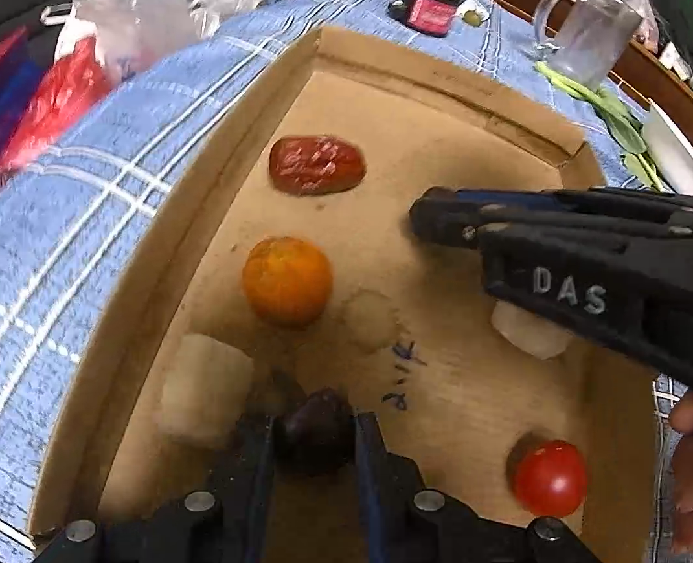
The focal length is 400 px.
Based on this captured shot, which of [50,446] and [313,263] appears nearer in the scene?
[50,446]

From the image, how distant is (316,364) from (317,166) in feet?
0.281

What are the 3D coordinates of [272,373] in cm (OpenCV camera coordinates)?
(-2.6, 3.2, 13.6)

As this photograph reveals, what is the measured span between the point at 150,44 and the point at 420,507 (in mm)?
705

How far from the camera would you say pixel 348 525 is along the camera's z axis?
0.373ft

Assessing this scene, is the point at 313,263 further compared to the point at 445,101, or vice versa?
the point at 445,101

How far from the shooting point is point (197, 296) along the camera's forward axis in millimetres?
145

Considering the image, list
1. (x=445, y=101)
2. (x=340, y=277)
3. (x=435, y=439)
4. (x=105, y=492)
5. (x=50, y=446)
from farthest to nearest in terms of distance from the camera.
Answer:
(x=445, y=101) → (x=340, y=277) → (x=435, y=439) → (x=105, y=492) → (x=50, y=446)

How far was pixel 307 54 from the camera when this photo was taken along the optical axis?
22.6cm

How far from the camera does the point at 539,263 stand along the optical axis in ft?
0.246

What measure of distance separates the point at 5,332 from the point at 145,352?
0.198 feet

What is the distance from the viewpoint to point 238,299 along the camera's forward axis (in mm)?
148

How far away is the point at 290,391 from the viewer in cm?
13.3

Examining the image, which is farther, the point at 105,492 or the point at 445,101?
the point at 445,101

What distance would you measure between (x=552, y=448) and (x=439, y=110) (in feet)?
0.738

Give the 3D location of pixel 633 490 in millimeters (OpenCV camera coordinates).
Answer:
(123, 82, 117)

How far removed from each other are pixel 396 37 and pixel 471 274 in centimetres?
25.3

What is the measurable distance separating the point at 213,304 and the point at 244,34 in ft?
0.733

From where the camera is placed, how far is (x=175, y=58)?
0.223 m

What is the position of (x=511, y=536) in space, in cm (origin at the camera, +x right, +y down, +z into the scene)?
(3.6, 5.1, 6.5)

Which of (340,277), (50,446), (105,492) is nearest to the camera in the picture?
(50,446)

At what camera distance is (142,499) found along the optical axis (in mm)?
103

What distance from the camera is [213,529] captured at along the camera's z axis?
6.5cm
